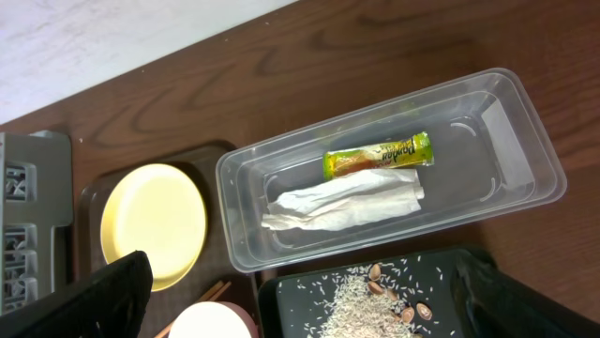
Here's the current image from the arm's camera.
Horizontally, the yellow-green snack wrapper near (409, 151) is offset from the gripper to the right.
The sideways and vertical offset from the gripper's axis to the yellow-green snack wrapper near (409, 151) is 13.2 cm right and 6.2 cm down.
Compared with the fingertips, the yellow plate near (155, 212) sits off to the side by 22.4 cm left.
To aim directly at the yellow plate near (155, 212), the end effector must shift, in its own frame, down.
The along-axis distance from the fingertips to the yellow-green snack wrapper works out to 26.7 cm.
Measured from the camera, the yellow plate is 47.2 cm away.
